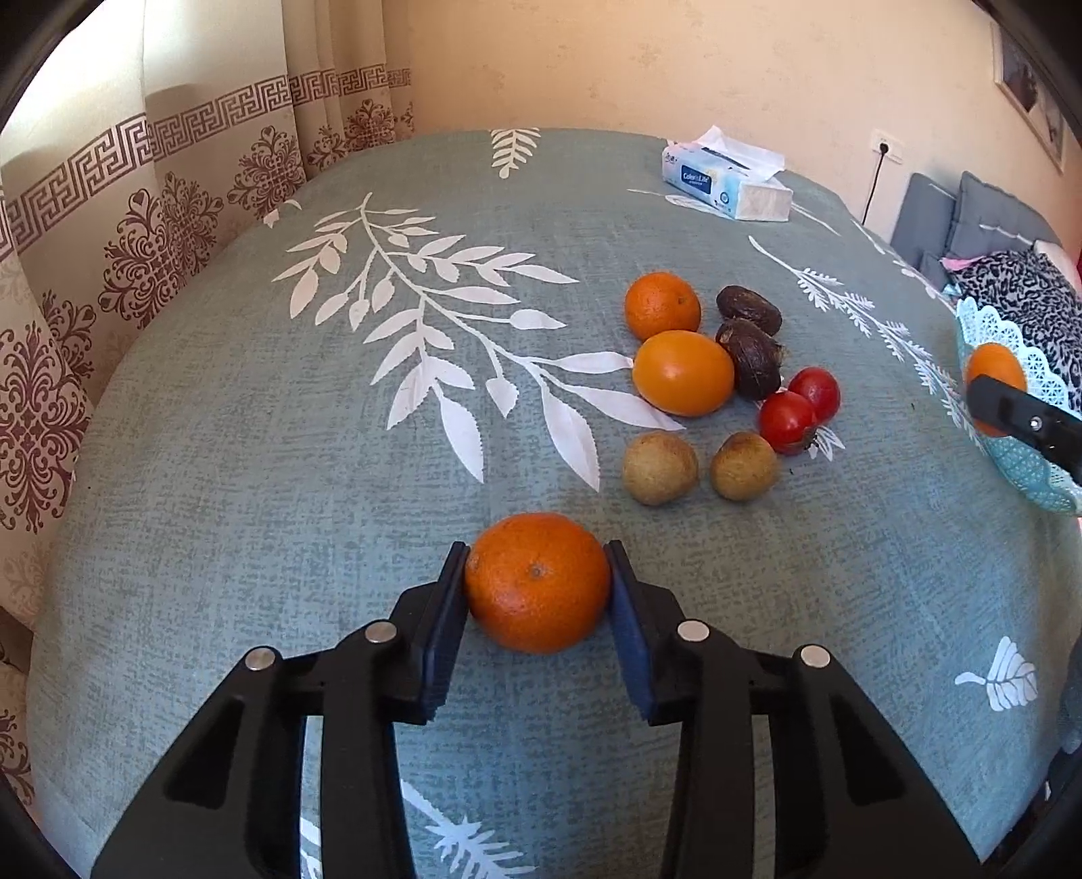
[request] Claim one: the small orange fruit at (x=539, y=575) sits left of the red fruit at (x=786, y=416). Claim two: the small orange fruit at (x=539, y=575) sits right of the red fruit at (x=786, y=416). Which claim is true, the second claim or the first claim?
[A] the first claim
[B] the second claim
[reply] [A] the first claim
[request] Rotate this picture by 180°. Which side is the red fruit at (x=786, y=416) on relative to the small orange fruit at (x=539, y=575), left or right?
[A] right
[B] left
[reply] [B] left
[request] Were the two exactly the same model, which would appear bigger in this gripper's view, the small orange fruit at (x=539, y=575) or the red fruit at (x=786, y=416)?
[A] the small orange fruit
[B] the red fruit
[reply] [A] the small orange fruit
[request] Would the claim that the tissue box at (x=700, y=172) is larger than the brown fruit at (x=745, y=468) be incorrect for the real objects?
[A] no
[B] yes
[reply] [A] no
